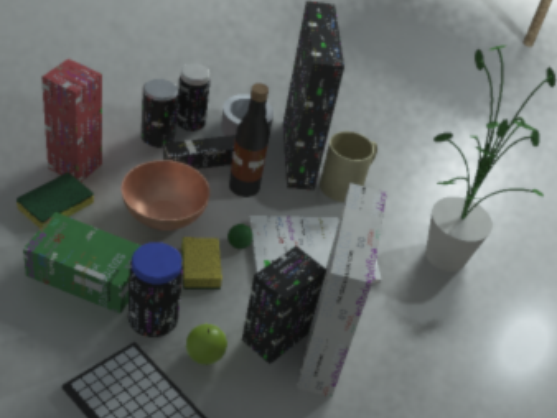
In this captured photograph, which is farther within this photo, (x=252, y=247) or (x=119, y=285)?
(x=252, y=247)

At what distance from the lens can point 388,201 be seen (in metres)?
1.633

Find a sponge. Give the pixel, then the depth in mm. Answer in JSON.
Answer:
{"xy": [201, 264], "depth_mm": 1407}

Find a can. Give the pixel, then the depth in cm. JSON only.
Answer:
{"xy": [159, 112], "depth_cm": 158.0}

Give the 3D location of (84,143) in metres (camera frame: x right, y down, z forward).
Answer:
(-0.342, -0.114, 1.495)

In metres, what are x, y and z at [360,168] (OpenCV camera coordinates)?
(0.153, -0.075, 1.557)

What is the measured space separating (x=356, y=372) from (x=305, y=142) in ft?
1.466

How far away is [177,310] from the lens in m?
1.303

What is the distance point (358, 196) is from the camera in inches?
47.82

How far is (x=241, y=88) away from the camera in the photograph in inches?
71.84

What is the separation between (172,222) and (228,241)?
0.107m

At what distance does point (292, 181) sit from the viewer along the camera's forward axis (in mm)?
1605

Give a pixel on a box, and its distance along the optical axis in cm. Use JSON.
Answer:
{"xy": [312, 94], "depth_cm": 146.2}

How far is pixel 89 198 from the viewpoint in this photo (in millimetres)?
1493

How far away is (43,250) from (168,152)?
347mm

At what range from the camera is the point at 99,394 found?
1.213 metres

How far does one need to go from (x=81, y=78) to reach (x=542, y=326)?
0.910m

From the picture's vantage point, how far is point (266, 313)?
1253mm
